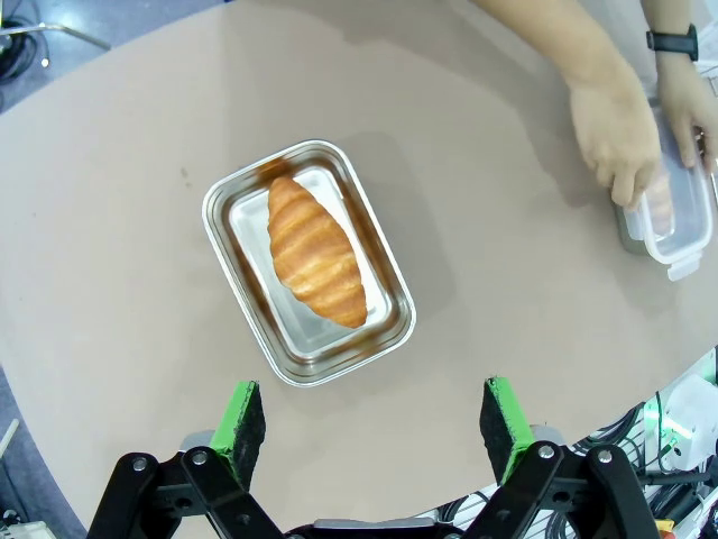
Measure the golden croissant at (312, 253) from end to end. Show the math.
Actual size ≈ 12.1 cm
Edge pixels: (294, 182), (329, 317)
Apparent size = √((329 − 294)² + (317 − 182)²) = 139 px
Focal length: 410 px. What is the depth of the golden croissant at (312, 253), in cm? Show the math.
Distance = focal length × actual size ÷ apparent size = 410 × 12.1 ÷ 139 = 35.7 cm
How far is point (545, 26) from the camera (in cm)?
25.0
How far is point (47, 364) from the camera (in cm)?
35.1
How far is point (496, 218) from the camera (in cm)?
38.7
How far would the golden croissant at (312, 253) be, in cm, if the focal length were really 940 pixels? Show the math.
Distance = focal length × actual size ÷ apparent size = 940 × 12.1 ÷ 139 = 81.8 cm
